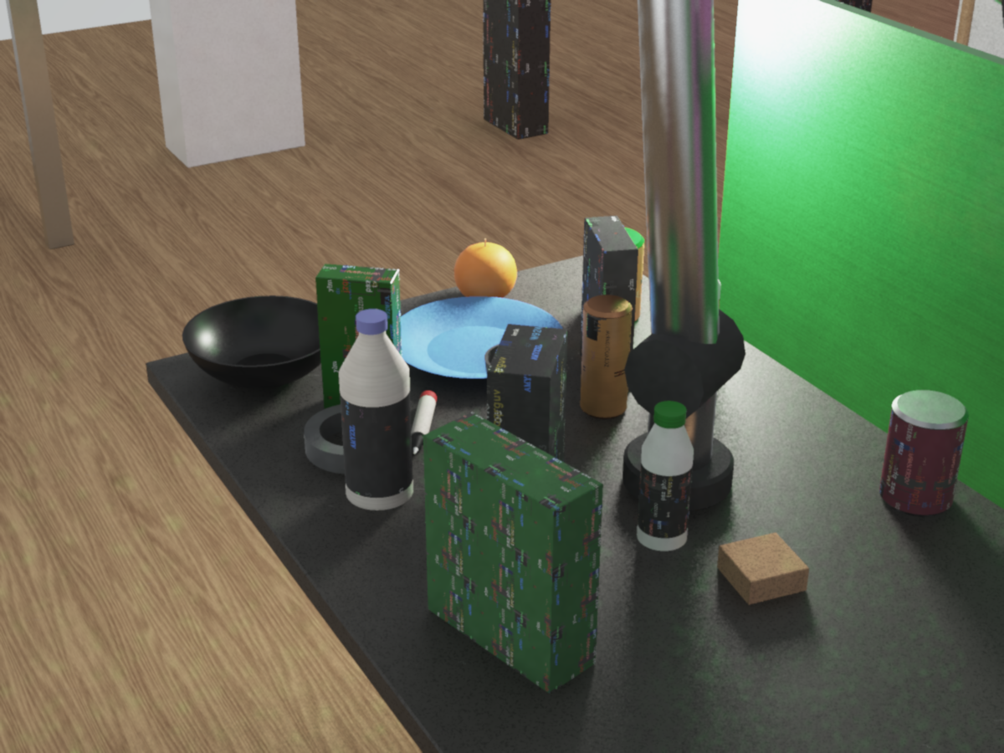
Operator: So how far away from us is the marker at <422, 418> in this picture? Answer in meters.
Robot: 1.61
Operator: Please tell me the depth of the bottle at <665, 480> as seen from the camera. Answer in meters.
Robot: 1.39
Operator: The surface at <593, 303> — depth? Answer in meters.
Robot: 1.60
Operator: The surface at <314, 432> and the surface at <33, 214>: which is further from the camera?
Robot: surface at <33, 214>
